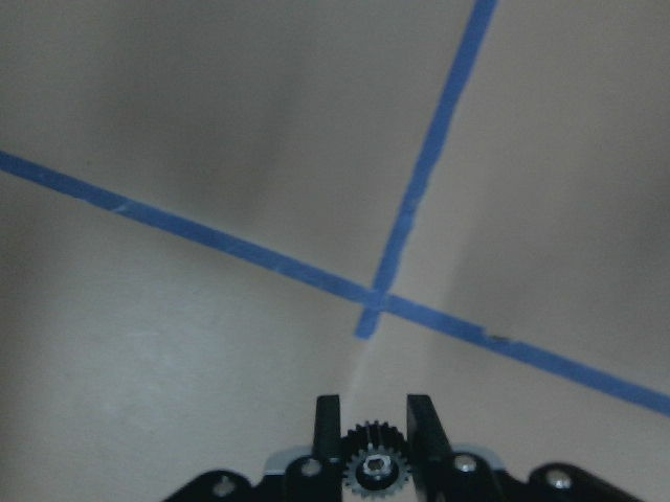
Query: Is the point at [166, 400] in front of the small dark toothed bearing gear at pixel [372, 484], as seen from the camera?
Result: No.
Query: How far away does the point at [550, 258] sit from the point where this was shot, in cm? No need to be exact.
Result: Around 24 cm.
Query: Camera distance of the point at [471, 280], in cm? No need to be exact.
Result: Around 24 cm.
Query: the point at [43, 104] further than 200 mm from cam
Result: Yes.
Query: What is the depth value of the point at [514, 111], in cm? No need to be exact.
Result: Around 23 cm.
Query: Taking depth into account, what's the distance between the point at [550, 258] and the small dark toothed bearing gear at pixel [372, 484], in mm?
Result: Around 153 mm.
